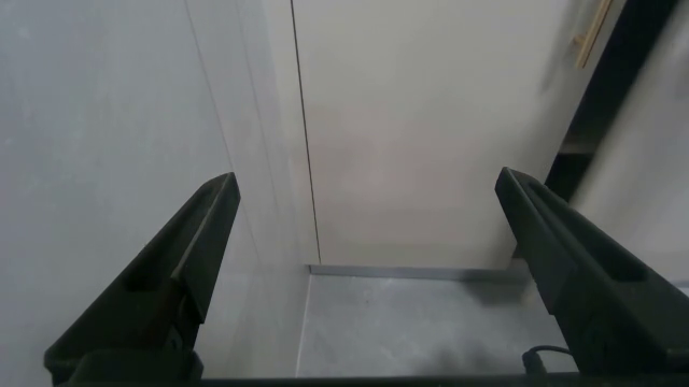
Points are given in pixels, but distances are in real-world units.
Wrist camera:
What's the straight distance from the spot at pixel (684, 209) over to the spot at pixel (489, 143)?
Answer: 0.381 m
Judging from the image, how far is the spot at pixel (60, 166) from the spot at pixel (395, 320)?
Answer: 0.717 m
What distance separates the spot at pixel (168, 18) from the camera?
Answer: 0.212 m
distance camera the spot at pixel (227, 334)
Answer: 0.333 m
What's the as-the-crow-flies distance from the spot at pixel (426, 72) to the spot at pixel (227, 334)?
Answer: 0.387 m
